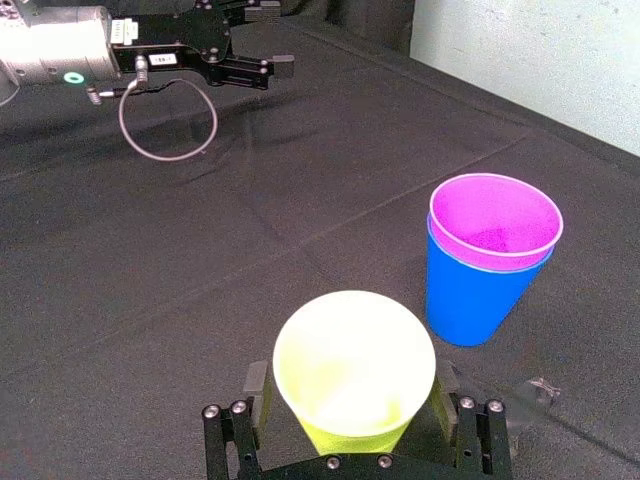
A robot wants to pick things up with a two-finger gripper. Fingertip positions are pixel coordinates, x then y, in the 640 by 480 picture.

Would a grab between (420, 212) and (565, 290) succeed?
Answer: Yes

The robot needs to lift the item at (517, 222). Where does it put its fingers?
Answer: [[407, 228], [564, 275]]

